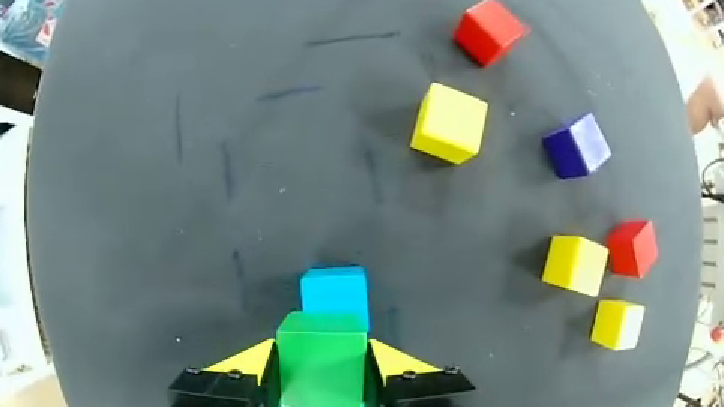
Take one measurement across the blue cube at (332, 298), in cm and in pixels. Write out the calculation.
Real span: about 3.1 cm
Endpoints: (301, 298), (367, 298)
Span in pixels = 367 - 301 = 66 px
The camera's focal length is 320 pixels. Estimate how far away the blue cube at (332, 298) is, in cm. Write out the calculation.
Depth = focal length * real span / span in pixels = 320 * 3.1 / 66 = 15.0 cm
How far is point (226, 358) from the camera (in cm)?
18.0
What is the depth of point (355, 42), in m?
0.175
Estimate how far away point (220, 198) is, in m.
0.181
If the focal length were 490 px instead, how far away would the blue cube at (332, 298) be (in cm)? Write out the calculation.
Depth = focal length * real span / span in pixels = 490 * 3.1 / 66 = 23.0 cm
